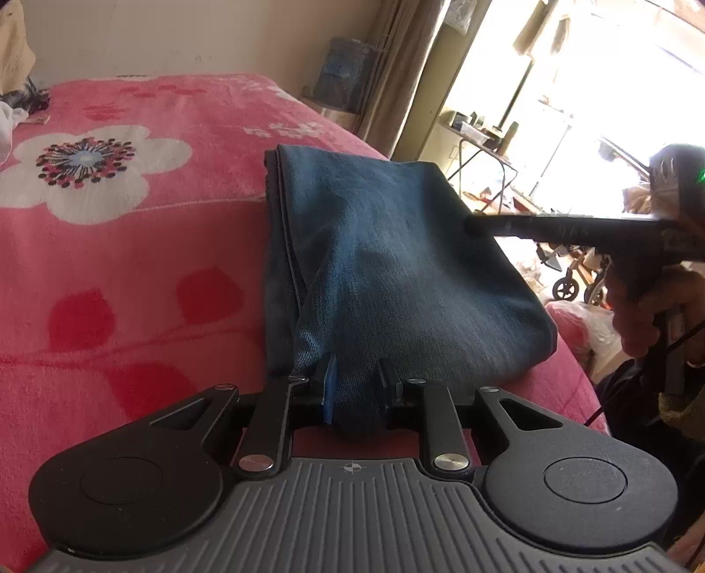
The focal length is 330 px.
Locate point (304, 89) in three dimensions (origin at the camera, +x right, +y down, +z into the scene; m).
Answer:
(-0.261, -1.011, 1.481)

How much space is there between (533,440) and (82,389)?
0.18 m

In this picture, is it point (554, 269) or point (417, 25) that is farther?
point (554, 269)

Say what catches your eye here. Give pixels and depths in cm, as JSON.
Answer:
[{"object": "pink blanket", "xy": [132, 273], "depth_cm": 17.4}]

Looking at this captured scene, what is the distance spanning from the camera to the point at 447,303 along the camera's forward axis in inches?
7.82

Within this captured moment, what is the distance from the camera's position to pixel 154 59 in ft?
3.21

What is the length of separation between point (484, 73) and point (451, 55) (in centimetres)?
27.3

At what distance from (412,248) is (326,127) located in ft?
1.33

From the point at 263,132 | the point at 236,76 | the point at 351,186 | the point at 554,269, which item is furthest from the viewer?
the point at 554,269

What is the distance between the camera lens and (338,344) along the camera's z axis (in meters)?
0.16

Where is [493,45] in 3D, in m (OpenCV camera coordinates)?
(0.776, -1.322, 1.338)

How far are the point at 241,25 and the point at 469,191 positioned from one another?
5.616 ft

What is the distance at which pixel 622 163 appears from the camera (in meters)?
1.67

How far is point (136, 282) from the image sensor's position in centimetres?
17.1

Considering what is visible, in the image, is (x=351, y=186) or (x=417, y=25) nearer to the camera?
(x=351, y=186)

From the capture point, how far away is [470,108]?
1.62 m

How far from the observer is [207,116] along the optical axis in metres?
0.42

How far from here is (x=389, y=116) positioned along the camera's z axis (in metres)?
1.43
